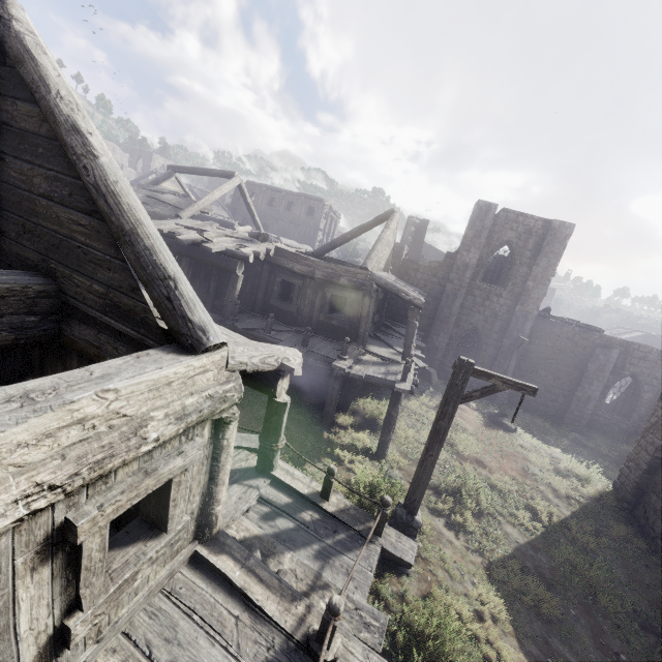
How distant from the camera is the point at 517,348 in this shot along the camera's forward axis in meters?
20.5

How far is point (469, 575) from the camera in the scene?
26.1ft

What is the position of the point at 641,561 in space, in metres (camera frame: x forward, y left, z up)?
(10.12, -9.50, -7.03)

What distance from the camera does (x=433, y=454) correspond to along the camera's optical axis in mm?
6848

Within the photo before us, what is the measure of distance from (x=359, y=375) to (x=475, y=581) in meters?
6.04

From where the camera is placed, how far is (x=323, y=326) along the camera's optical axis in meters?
14.2

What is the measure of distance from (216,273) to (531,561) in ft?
50.0

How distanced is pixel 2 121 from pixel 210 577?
6669 millimetres

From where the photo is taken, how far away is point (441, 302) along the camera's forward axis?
22.9 metres

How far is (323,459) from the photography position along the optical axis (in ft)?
32.9

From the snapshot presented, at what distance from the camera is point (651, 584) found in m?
9.37

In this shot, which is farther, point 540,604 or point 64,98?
point 540,604

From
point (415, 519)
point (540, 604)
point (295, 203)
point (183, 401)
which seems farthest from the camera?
point (295, 203)

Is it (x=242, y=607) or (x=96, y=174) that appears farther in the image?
(x=242, y=607)

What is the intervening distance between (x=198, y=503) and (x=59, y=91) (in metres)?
5.24

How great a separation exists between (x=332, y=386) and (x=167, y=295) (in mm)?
9056

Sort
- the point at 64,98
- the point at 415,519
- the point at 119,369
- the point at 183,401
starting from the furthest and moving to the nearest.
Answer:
the point at 415,519 → the point at 64,98 → the point at 183,401 → the point at 119,369

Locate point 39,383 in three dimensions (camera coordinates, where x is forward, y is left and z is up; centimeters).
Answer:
(235, 207, -37)

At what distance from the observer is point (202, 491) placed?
14.0ft

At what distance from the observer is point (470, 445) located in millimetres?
13945

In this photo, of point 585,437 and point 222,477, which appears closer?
point 222,477

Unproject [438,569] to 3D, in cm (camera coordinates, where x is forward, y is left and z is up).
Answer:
(755, -244, -544)

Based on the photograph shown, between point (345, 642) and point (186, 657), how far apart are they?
6.29ft
